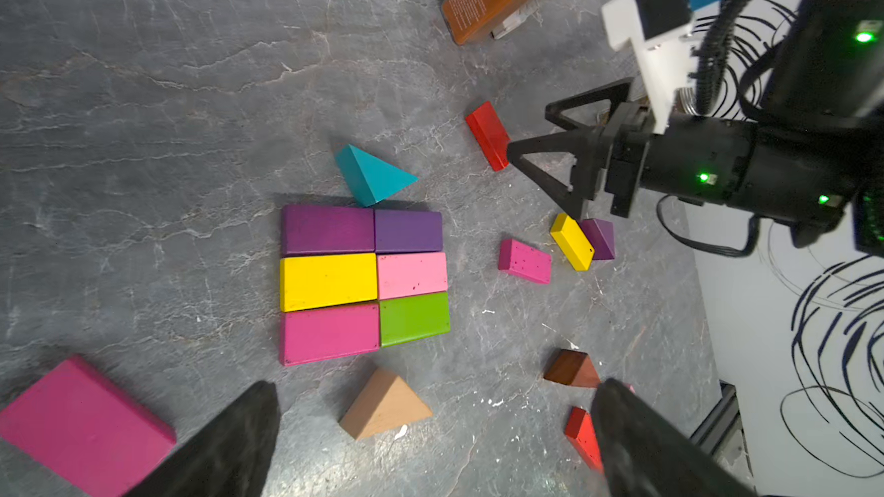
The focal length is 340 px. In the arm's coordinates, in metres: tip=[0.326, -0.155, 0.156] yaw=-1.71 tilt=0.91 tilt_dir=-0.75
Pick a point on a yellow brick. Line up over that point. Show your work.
Yellow brick: at (324, 280)
Going straight down, the gripper lands at: (299, 339)
Gap right in the image ≈ 0.013 m
Gap up in the image ≈ 0.031 m
Image right, in the arm's axes = (cos(yaw), sin(yaw)) = (cos(-1.71), sin(-1.71)) = (-0.139, -0.990)
Image up, in the arm's axes = (-sin(yaw), cos(yaw)) = (0.990, -0.139)
Move = gap right * image right + gap up * image up = 0.013 * (-0.139, -0.990) + 0.031 * (0.990, -0.139) = (0.029, -0.017) m
Goal = tip + move = (0.326, -0.155) + (0.029, -0.017) = (0.355, -0.172) m
Distance to move = sqrt(0.029^2 + (-0.017)^2) = 0.034 m
Already lined up (within 0.02 m)? 0.034 >= 0.02, so no
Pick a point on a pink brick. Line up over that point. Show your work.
Pink brick: at (522, 259)
Going straight down, the gripper lands at: (299, 339)
Gap right in the image ≈ 0.203 m
Gap up in the image ≈ 0.052 m
Image right, in the arm's axes = (cos(yaw), sin(yaw)) = (cos(-1.71), sin(-1.71)) = (-0.139, -0.990)
Image up, in the arm's axes = (-sin(yaw), cos(yaw)) = (0.990, -0.139)
Move = gap right * image right + gap up * image up = 0.203 * (-0.139, -0.990) + 0.052 * (0.990, -0.139) = (0.023, -0.208) m
Goal = tip + move = (0.326, -0.155) + (0.023, -0.208) = (0.349, -0.363) m
Distance to move = sqrt(0.023^2 + (-0.208)^2) = 0.209 m
Already lined up (within 0.02 m)? 0.209 >= 0.02, so no
